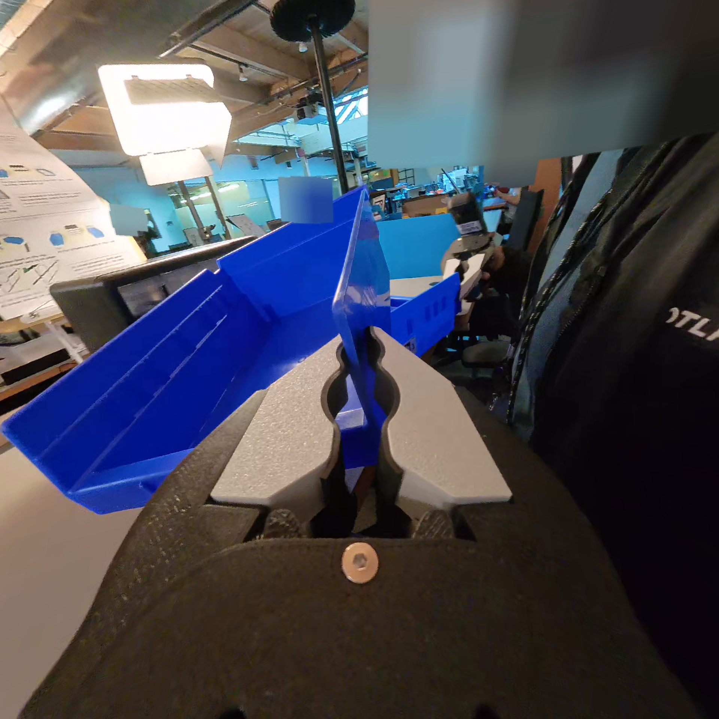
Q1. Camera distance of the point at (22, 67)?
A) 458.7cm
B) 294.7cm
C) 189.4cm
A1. B)

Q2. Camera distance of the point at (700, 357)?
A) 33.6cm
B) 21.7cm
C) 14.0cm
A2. C)

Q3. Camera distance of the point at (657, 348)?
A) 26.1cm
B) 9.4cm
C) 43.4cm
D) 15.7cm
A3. D)

